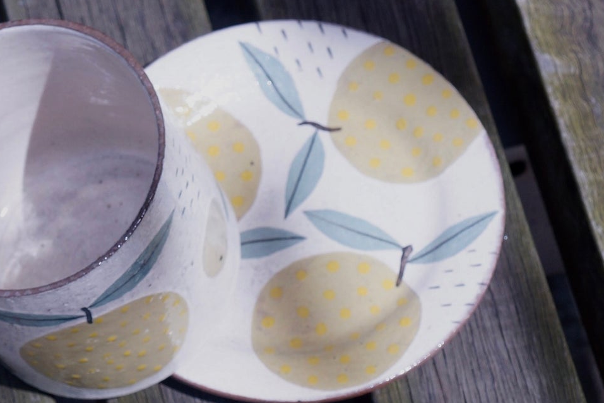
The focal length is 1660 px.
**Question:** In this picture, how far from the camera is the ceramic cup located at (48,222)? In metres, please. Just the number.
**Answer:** 0.555

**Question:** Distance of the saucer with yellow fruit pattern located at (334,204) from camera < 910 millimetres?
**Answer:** Yes

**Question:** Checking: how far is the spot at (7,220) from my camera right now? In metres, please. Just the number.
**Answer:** 0.553

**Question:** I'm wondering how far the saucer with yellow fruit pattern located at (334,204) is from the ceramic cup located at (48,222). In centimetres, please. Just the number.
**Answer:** 9.6

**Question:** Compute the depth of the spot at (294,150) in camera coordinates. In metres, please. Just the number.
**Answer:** 0.564

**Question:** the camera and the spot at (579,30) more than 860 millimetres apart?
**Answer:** No

